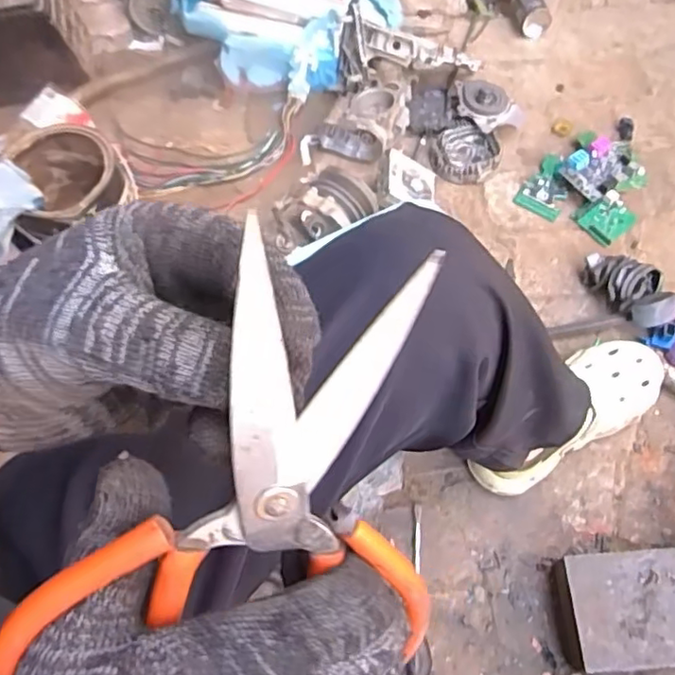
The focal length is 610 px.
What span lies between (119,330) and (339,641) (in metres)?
0.11

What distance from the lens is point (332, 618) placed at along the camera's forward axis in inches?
7.09

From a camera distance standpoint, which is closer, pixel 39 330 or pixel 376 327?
pixel 376 327

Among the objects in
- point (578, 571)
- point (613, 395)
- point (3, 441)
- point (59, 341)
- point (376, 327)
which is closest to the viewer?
point (376, 327)

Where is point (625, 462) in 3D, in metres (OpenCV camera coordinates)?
(0.361, 0.157, 0.736)

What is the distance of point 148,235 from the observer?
204 mm

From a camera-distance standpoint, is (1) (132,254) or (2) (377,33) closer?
(1) (132,254)

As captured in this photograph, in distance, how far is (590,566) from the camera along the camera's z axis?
2.077 feet

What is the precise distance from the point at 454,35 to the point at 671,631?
0.99 meters

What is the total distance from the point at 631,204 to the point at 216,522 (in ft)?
2.94

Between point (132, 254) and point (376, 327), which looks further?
point (132, 254)

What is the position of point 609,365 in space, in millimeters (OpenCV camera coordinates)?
(330, 34, 721)

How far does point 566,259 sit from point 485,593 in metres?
0.48

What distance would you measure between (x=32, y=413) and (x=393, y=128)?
82.5cm

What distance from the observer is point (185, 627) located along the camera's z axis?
0.601 ft

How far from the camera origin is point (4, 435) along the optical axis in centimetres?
21.9

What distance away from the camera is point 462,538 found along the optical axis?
0.71 m

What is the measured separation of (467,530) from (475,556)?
0.03 m

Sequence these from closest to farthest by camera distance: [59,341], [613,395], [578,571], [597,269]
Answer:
[59,341] → [578,571] → [613,395] → [597,269]

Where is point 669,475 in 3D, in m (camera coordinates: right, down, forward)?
(0.409, 0.171, 0.718)

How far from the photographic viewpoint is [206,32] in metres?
1.01

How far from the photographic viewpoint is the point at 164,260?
204 millimetres

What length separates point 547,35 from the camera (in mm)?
1061
